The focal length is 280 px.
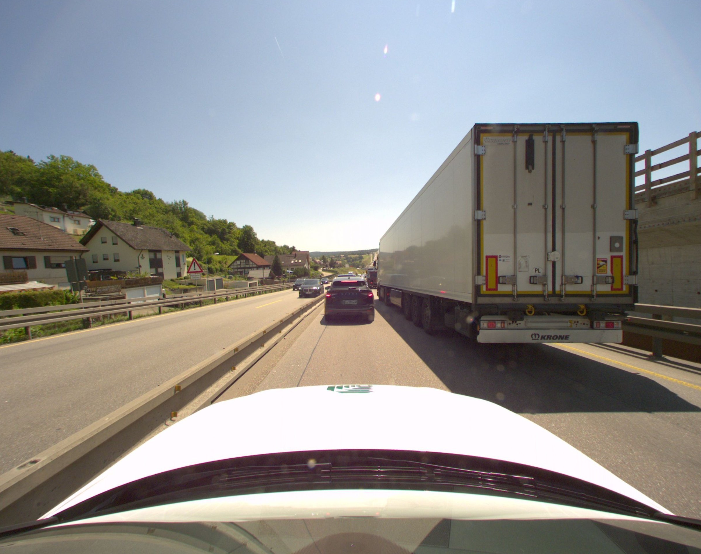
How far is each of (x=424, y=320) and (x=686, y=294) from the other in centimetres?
823

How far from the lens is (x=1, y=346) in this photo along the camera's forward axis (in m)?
8.00

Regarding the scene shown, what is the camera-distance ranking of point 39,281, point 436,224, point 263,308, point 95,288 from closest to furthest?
point 436,224, point 263,308, point 39,281, point 95,288

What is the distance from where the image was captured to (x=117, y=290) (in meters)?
33.9

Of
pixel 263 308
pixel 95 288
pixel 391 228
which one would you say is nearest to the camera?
pixel 391 228

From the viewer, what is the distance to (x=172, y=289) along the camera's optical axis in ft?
151

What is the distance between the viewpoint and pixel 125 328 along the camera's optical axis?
988 cm

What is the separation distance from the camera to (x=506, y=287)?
425 cm

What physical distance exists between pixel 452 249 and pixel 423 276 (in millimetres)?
2125

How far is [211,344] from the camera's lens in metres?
6.82

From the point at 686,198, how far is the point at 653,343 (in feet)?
17.5

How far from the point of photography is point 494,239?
401cm

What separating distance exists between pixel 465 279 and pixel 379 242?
1344 centimetres

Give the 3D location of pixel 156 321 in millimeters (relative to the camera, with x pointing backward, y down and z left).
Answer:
(-11475, 1817, 7938)

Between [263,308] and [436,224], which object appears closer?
[436,224]

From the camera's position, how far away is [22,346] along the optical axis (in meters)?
7.28

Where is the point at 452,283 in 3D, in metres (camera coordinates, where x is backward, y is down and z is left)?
(-5.57, 0.13, -2.01)

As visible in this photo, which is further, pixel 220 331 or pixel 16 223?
pixel 16 223

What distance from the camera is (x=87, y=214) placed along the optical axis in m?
76.2

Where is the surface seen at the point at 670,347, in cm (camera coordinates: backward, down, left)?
(-581, 141, -653)

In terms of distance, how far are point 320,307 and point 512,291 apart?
39.7ft

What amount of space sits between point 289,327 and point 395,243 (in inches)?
236
